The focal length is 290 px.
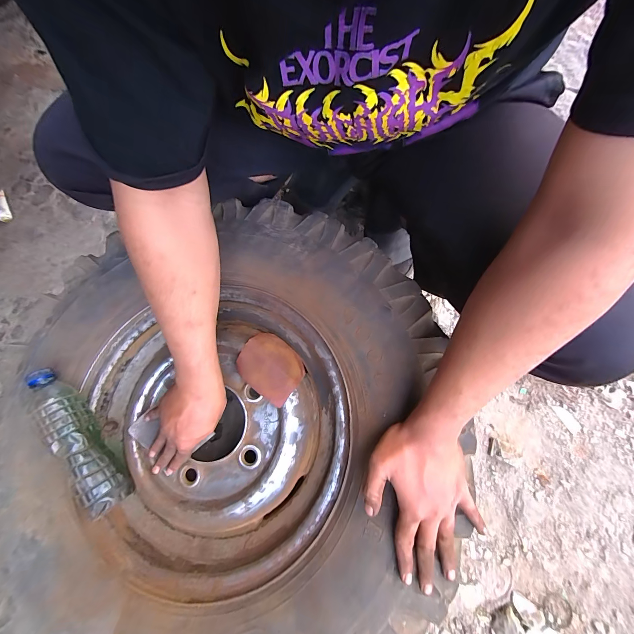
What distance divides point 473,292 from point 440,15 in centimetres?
21.3

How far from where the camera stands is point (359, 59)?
196 mm

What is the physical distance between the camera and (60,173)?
371 millimetres

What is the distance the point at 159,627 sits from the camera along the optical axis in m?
0.357

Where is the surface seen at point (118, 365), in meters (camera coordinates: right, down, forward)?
(-0.343, 0.083, 0.499)

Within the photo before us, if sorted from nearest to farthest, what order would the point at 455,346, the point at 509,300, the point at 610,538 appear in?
1. the point at 509,300
2. the point at 455,346
3. the point at 610,538

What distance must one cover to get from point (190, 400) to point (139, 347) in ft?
0.689

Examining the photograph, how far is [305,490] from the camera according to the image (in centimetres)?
43.6

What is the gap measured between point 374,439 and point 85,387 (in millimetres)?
466

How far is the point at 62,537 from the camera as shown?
40.4cm

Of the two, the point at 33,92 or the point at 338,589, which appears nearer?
the point at 338,589

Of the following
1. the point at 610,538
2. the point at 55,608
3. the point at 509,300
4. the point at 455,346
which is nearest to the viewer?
the point at 509,300

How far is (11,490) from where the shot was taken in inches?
16.16

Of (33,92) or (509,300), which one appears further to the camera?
(33,92)

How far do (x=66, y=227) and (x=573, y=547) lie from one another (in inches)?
55.02

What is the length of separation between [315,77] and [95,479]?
1.765ft

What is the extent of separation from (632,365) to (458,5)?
33.7cm

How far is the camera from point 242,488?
1.407 ft

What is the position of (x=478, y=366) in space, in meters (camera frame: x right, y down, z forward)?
(0.149, 0.045, 0.266)

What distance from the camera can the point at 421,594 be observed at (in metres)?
0.335

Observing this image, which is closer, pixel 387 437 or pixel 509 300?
pixel 509 300

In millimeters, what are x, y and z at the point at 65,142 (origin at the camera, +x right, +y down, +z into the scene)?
(-322, -223, 370)

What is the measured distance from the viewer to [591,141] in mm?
175
